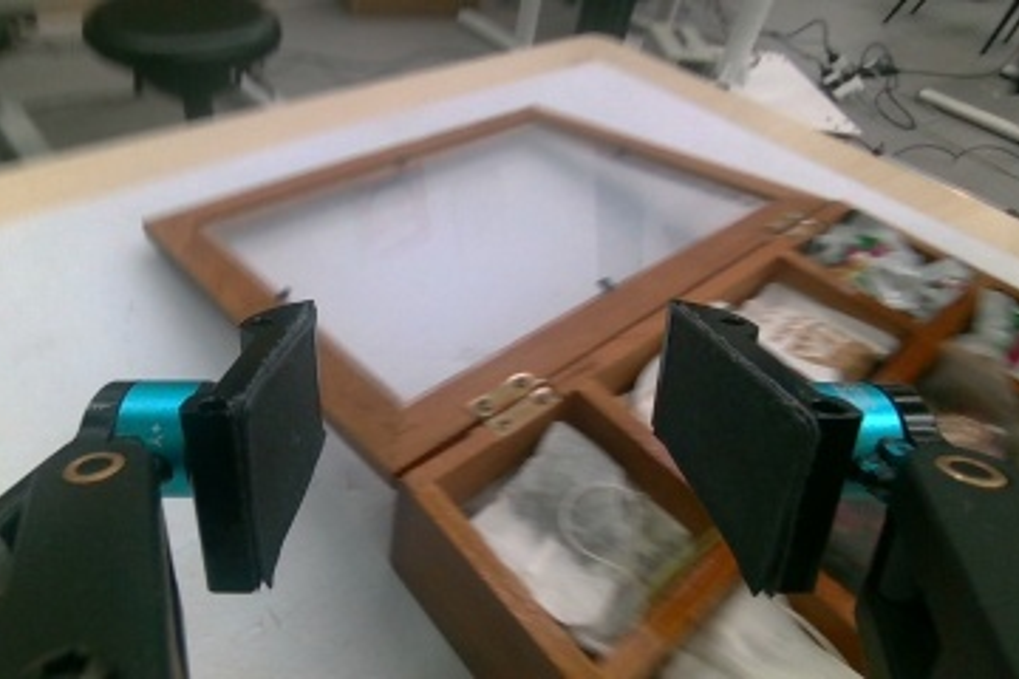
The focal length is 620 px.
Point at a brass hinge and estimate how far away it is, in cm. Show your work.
Location: (525, 394)
Edges: (501, 382), (525, 421)
Apparent span = sqrt((525 - 501)^2 + (421 - 382)^2) = 46 px
Real span: about 1.4 cm
Depth = focal length * real span / apparent span = 620 * 1.4 / 46 = 18.9 cm
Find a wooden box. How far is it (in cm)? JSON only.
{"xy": [491, 250], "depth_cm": 31.3}
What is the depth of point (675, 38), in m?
1.899
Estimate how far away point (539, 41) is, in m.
2.122
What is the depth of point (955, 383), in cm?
20.4
